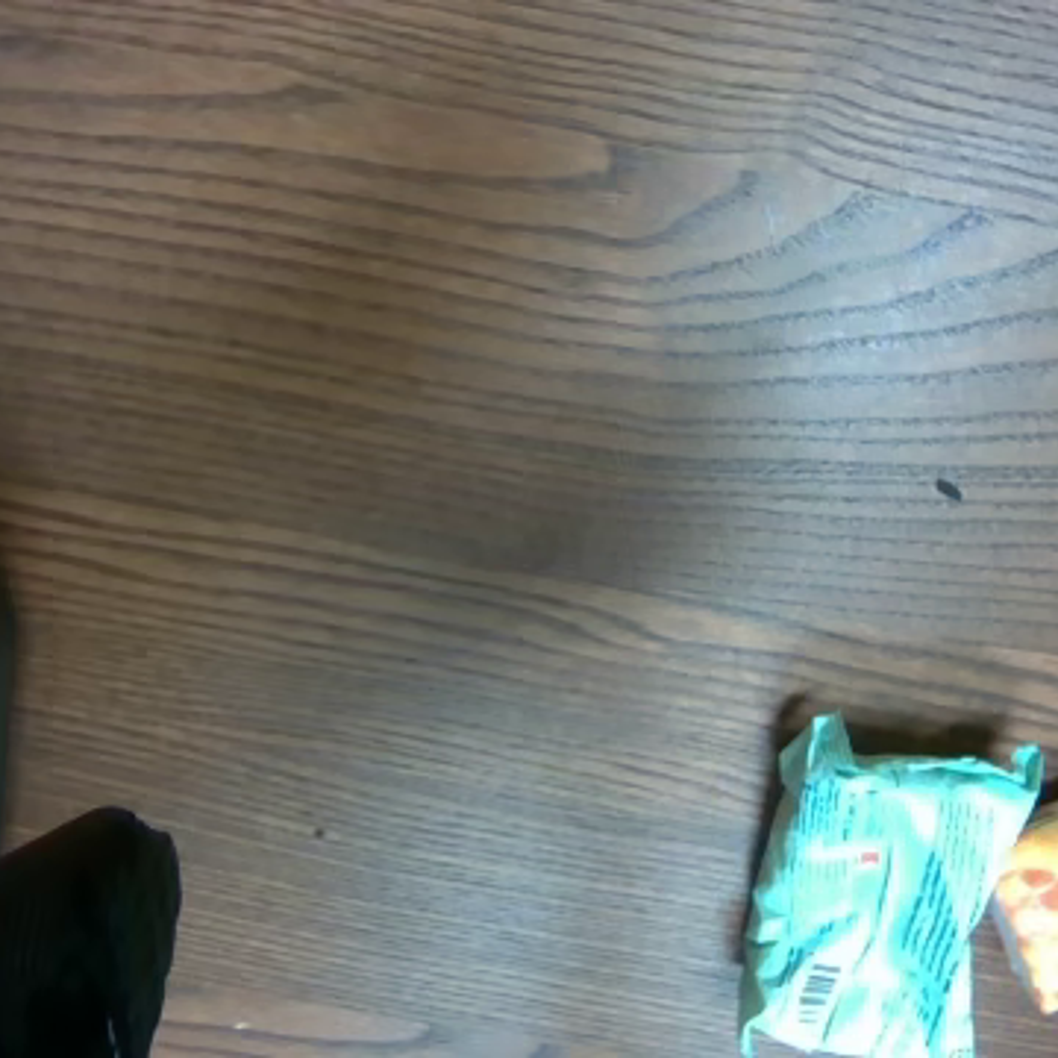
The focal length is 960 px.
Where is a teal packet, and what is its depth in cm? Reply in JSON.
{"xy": [894, 833], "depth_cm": 26.9}
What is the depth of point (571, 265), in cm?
26.0
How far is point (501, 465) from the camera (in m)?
0.273
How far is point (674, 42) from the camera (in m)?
0.246
